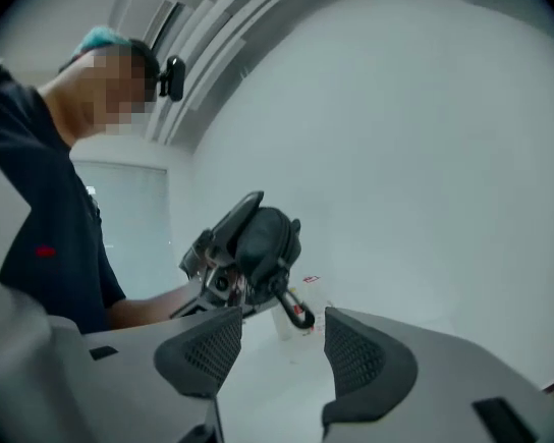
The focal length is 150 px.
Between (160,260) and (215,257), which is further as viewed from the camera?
(160,260)

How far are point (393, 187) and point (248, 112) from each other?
3.618 ft

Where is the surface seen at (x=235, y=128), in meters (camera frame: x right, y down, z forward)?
(-0.337, -0.754, 1.138)

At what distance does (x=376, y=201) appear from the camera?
1.674 feet

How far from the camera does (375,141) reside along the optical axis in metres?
0.51

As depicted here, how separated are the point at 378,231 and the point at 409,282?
0.731 ft

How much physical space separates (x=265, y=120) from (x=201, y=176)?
945 millimetres

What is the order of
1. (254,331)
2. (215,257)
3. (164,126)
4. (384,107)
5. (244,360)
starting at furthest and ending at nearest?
(164,126) → (254,331) → (244,360) → (384,107) → (215,257)

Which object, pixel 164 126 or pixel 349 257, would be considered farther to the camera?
pixel 164 126

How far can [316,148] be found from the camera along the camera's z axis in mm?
677

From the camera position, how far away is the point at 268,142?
2.912 feet

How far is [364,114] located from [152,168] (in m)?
1.91

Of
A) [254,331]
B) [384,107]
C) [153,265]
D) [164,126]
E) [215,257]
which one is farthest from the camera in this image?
[164,126]

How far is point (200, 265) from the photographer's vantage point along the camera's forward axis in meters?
0.19

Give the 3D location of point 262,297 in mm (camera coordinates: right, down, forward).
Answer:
(-18, 91, 170)

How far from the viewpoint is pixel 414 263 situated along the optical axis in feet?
1.34

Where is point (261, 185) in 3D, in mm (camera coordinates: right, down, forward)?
(-95, -214, 908)

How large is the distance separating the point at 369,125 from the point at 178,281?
172.8 centimetres

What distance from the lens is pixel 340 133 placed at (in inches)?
23.58

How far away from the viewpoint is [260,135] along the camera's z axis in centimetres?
93.8

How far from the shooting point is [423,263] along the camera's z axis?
0.39 m

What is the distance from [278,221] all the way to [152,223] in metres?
1.59

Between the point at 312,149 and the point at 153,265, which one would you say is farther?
the point at 153,265
